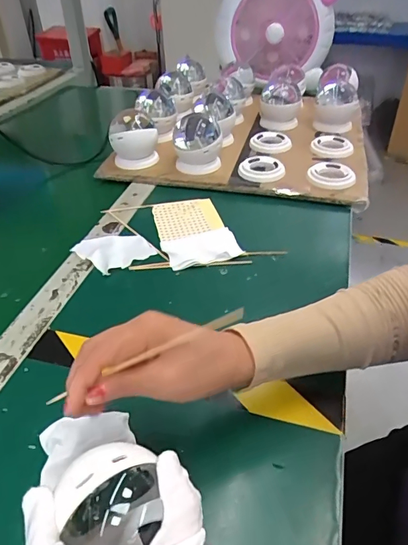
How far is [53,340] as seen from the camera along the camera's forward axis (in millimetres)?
427

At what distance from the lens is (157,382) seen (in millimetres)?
269

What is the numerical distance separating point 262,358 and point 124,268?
0.262 m

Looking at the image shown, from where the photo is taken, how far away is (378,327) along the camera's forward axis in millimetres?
343

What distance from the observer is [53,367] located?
0.397 m

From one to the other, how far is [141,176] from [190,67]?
0.380 metres

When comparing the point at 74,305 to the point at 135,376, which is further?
the point at 74,305

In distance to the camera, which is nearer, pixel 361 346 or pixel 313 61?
pixel 361 346

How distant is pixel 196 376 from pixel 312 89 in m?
0.954

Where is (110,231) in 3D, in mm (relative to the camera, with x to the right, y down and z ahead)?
(-130, -56, 582)

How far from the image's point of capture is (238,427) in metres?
0.364

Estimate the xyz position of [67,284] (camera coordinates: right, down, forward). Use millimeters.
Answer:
(-159, 14, 492)

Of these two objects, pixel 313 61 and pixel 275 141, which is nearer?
pixel 275 141

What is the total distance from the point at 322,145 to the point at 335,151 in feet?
0.088

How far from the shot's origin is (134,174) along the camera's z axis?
0.695 m

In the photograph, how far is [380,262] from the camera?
6.142ft

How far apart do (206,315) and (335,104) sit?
516 millimetres

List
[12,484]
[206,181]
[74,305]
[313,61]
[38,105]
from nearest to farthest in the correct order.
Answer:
[12,484], [74,305], [206,181], [313,61], [38,105]

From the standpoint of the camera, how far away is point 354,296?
36.0cm

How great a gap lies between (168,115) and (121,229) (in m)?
0.295

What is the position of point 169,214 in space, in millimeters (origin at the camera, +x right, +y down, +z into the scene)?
(-49, -84, 608)

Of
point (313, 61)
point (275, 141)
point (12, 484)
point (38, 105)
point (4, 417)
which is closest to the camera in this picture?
point (12, 484)

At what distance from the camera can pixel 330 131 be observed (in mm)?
808
